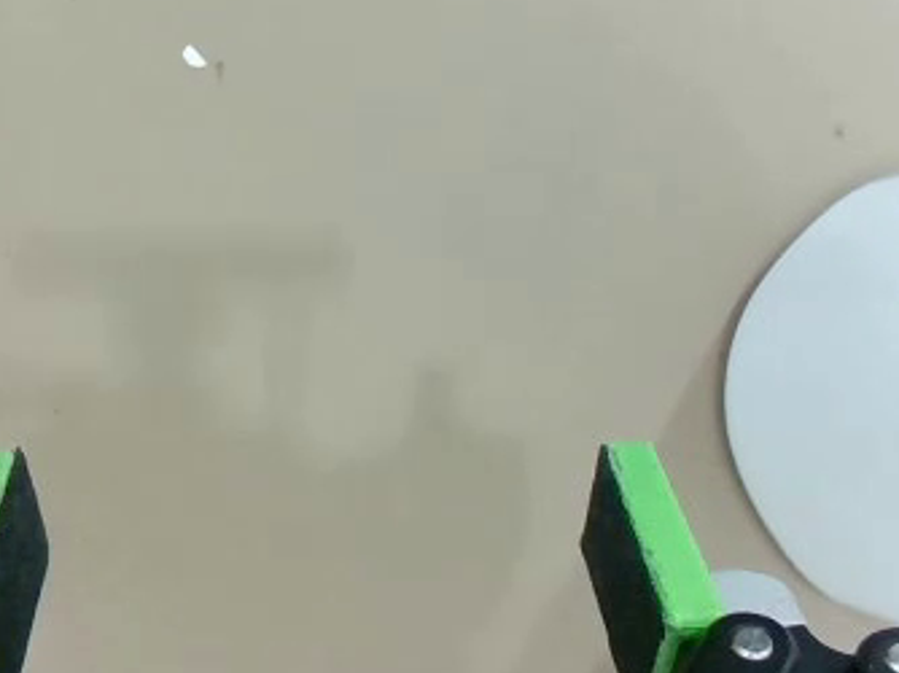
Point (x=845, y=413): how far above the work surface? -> 6 centimetres.
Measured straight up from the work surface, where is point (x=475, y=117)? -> 0 centimetres.
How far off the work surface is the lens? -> 25 centimetres.
